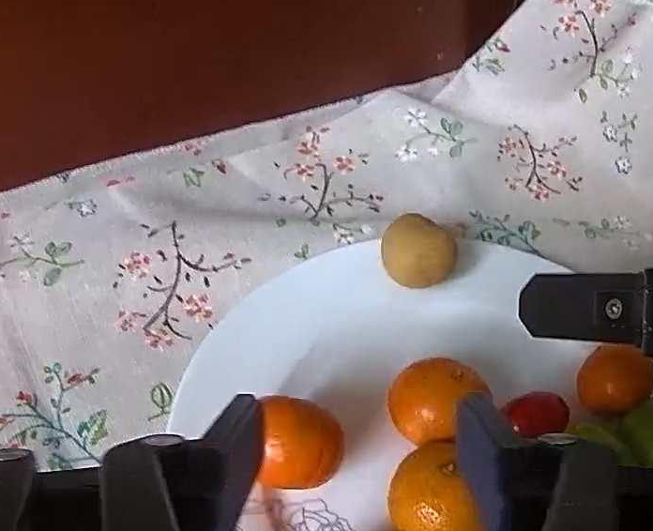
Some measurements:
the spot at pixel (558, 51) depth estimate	33.7 cm
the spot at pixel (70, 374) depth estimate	23.8 cm
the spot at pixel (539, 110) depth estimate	37.0 cm
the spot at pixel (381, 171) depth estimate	33.8 cm
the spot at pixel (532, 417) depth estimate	22.6 cm
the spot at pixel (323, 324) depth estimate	26.0 cm
